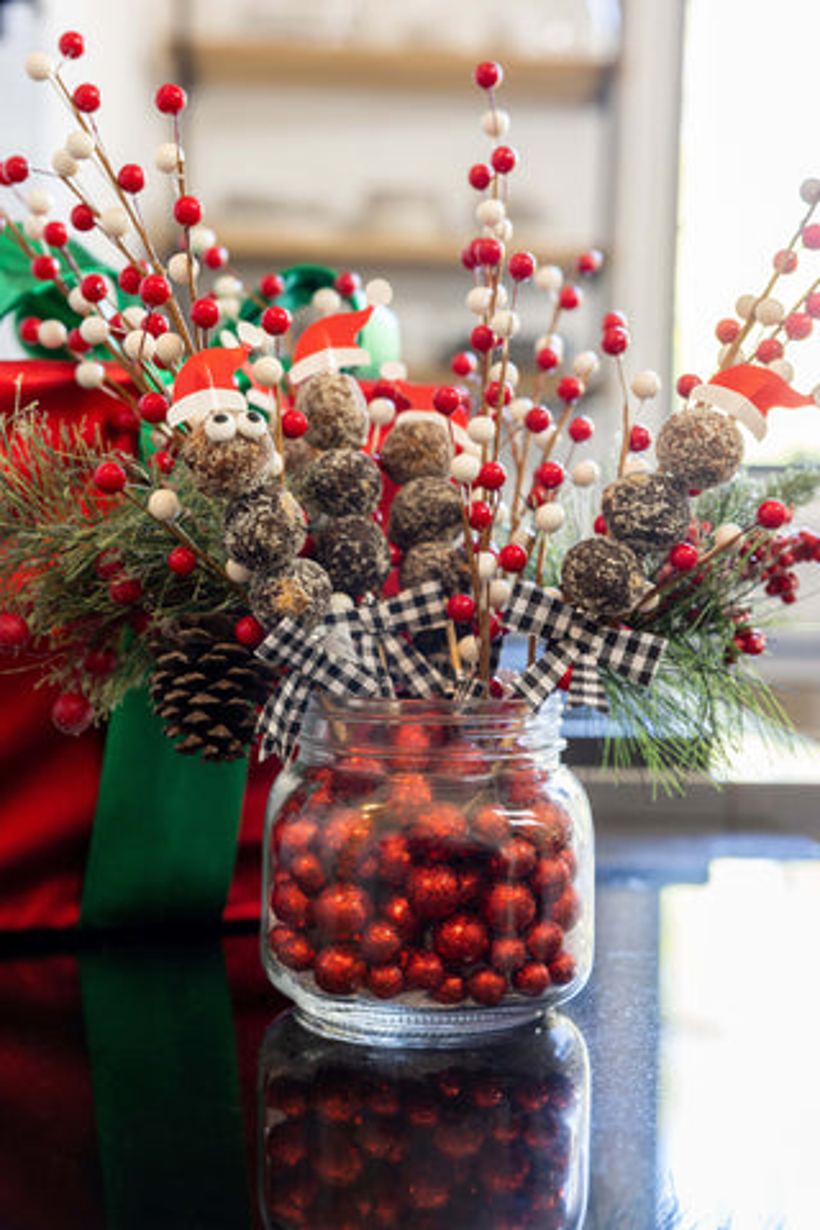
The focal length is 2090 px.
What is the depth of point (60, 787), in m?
0.776
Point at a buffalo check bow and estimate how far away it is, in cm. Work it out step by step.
Location: (577, 649)
Endpoints: (506, 623), (652, 677)
Size in pixels = √((652 − 506)² + (677 − 623)²) = 156 px
True size ≈ 4.9 cm
Distance from the camera = focal length × true size / size in pixels = 2090 × 4.9 / 156 = 65.6 cm
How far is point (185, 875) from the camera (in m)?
0.792
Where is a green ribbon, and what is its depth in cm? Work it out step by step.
Location: (160, 828)
Endpoints: (147, 695), (157, 923)
Size in pixels = √((157 − 147)² + (923 − 695)²) = 228 px
True size ≈ 8.6 cm
Distance from the camera = focal length × true size / size in pixels = 2090 × 8.6 / 228 = 78.8 cm
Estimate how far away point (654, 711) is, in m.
0.713
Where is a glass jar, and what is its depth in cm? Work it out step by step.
Location: (426, 869)
Endpoints: (388, 1041), (470, 705)
Size in pixels = √((470 − 388)² + (1041 − 705)²) = 346 px
True size ≈ 10.7 cm
Distance from the camera = focal length × true size / size in pixels = 2090 × 10.7 / 346 = 64.6 cm
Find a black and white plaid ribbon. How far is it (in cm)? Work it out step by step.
Location: (352, 659)
Endpoints: (260, 718), (444, 611)
Size in pixels = √((444 − 260)² + (718 − 611)²) = 213 px
True size ≈ 6.8 cm
Distance from the camera = focal length × true size / size in pixels = 2090 × 6.8 / 213 = 66.7 cm
